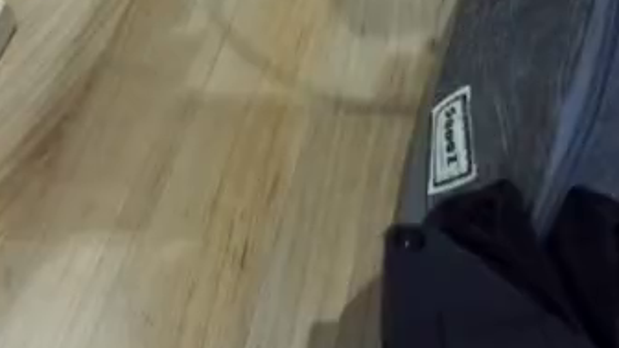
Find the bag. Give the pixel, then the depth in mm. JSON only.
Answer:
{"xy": [579, 69], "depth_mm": 201}

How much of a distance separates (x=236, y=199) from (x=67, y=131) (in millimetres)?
71

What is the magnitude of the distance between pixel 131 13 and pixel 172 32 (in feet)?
0.07

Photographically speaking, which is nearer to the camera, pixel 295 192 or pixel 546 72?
pixel 546 72

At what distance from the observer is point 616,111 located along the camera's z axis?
19.7 centimetres

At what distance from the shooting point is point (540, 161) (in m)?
0.20

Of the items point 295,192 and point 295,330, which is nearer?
point 295,330

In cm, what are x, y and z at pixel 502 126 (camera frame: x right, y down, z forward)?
(6.3, -1.6, 21.5)

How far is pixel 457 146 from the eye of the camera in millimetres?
226

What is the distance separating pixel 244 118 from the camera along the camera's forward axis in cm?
27.8

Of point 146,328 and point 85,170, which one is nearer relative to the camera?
point 146,328

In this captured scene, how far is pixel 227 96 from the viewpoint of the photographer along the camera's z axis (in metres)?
0.28

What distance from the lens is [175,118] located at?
276mm

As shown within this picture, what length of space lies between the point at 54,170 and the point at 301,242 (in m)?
0.10

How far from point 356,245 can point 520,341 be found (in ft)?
0.48

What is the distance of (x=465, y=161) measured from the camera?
8.76 inches

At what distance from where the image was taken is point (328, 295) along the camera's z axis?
0.25 m

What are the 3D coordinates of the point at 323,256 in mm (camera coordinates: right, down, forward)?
(6, 31, 253)
